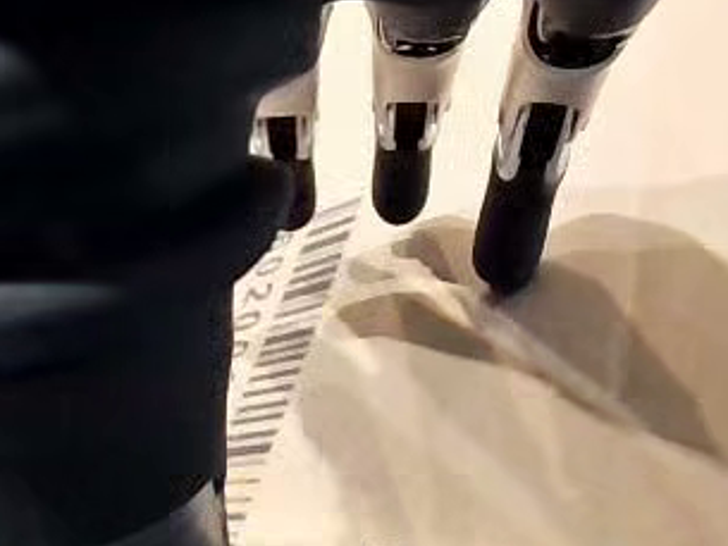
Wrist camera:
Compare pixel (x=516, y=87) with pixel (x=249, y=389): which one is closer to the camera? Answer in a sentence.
Between pixel (x=516, y=87) and pixel (x=249, y=389), the one closer to the camera is pixel (x=516, y=87).
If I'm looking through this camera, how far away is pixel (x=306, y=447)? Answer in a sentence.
The picture puts pixel (x=306, y=447) at a depth of 15.1 centimeters.
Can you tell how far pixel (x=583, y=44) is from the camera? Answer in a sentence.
Relative to the camera, pixel (x=583, y=44) sits at a depth of 12.5 centimeters.
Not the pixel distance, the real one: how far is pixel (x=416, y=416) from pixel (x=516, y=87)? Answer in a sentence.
The vector from pixel (x=416, y=416) to pixel (x=516, y=87) has a length of 6.4 centimeters.
